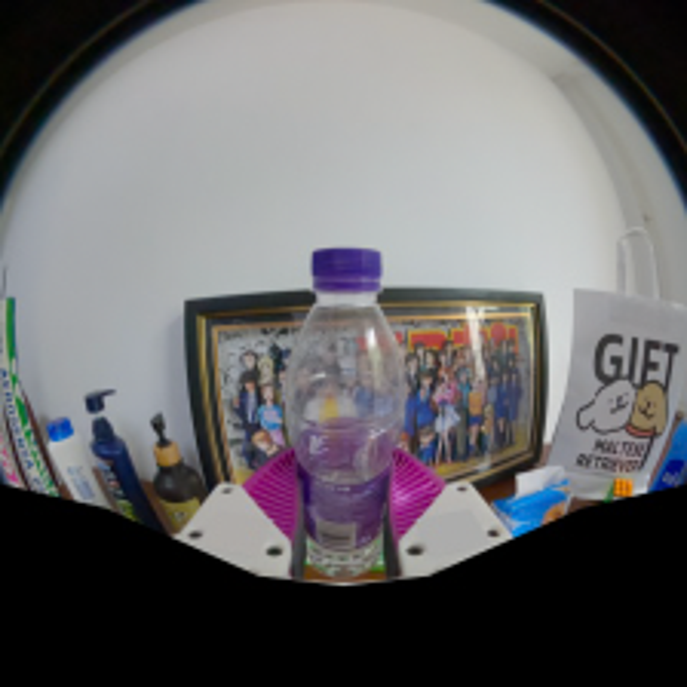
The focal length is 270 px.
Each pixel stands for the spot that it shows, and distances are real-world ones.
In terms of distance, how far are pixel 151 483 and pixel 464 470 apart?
23.74 inches

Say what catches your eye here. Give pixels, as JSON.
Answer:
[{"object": "clear plastic water bottle", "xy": [345, 384]}]

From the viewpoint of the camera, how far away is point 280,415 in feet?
1.126

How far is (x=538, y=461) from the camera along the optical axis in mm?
396

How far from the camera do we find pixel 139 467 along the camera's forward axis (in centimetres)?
37.3

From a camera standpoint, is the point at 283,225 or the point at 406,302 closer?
the point at 406,302

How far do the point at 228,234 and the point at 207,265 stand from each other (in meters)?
0.059

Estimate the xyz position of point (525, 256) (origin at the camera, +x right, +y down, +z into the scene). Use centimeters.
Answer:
(38.5, -18.3, 45.2)

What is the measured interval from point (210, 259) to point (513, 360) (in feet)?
1.746

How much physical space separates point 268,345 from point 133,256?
0.316 metres

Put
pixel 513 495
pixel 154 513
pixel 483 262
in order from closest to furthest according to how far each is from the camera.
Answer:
pixel 154 513, pixel 513 495, pixel 483 262

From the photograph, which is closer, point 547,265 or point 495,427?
point 495,427

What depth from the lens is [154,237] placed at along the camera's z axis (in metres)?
0.348

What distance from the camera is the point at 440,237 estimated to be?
1.378ft

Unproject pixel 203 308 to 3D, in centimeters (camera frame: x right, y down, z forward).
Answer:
(-18.7, -4.5, 31.8)

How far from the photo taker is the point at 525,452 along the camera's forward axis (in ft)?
1.306

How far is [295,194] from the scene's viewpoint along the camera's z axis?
0.380 meters

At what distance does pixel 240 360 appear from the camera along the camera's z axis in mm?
345
